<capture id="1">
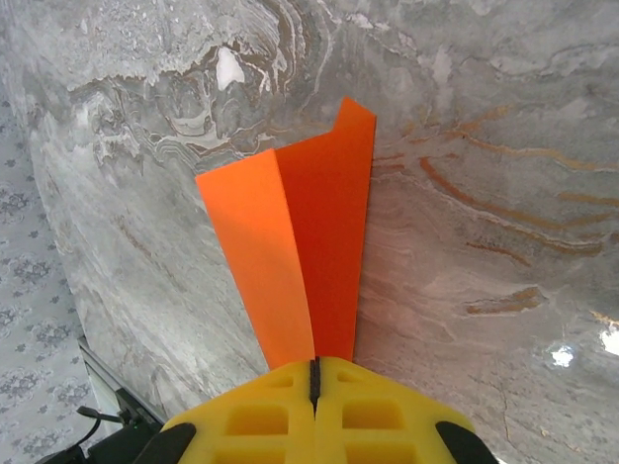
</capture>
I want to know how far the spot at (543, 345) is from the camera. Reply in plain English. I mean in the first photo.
0.11 meters from the camera.
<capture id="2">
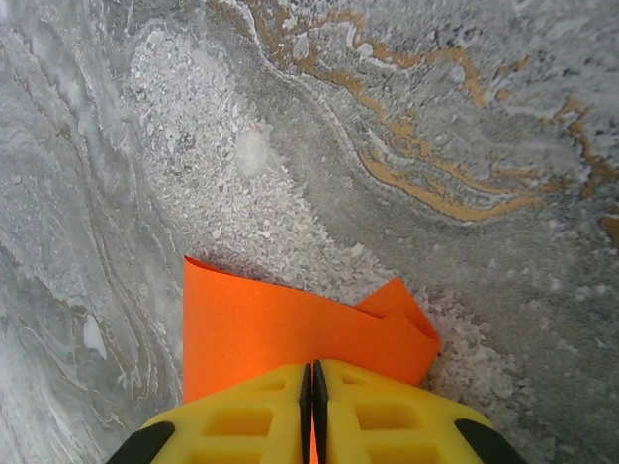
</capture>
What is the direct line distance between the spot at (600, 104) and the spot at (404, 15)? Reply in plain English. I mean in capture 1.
approx 0.06 meters
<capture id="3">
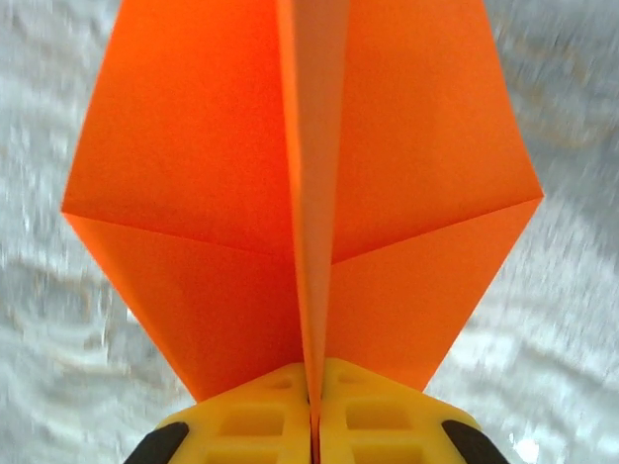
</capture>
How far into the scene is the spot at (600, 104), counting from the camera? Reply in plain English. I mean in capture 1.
0.09 meters.
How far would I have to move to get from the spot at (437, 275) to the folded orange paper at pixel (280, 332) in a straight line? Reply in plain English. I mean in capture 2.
They're about 0.04 meters apart.
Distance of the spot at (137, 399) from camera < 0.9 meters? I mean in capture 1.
yes
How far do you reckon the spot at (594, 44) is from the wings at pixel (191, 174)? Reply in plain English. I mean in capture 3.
My estimate is 0.13 meters.
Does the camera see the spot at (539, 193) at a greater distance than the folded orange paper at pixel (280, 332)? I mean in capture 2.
no
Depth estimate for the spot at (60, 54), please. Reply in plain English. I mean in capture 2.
That's 0.16 meters.
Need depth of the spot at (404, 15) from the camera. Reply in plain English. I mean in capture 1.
Approximately 0.11 meters.
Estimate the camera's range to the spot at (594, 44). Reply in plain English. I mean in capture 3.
I'd estimate 0.12 meters.
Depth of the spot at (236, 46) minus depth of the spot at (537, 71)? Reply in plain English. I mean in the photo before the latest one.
The gap is 0.04 meters.
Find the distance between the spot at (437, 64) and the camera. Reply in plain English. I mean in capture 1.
Approximately 0.11 meters.
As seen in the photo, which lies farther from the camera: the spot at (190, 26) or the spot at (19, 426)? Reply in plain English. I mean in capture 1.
The spot at (19, 426) sits farther back.
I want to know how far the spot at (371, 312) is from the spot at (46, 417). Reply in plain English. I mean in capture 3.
Roughly 0.18 meters.
